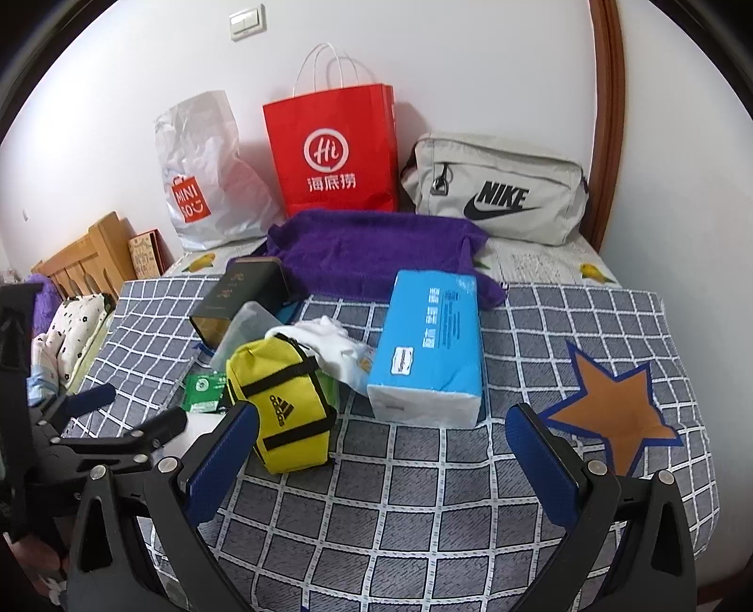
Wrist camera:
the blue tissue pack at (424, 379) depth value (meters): 0.210
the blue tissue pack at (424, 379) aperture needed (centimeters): 8.5
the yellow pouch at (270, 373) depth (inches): 8.4
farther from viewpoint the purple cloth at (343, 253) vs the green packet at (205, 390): purple cloth
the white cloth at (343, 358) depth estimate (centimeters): 23.6
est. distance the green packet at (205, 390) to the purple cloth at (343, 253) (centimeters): 29.2
